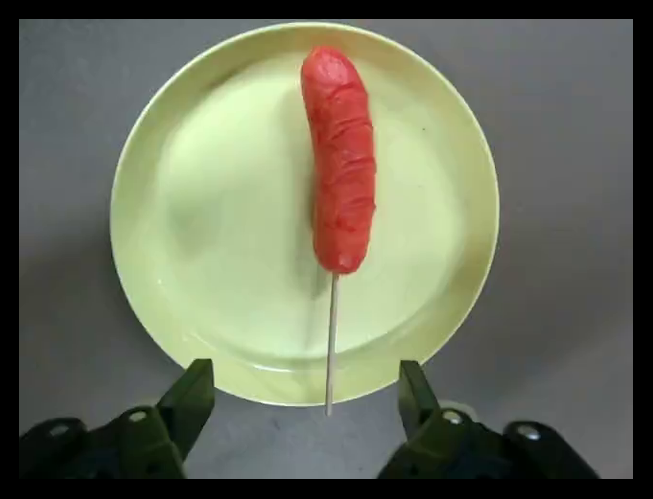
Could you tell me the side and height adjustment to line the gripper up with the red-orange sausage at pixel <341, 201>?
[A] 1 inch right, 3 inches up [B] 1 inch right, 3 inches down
A
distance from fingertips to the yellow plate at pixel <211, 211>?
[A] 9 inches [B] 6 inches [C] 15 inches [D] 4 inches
D
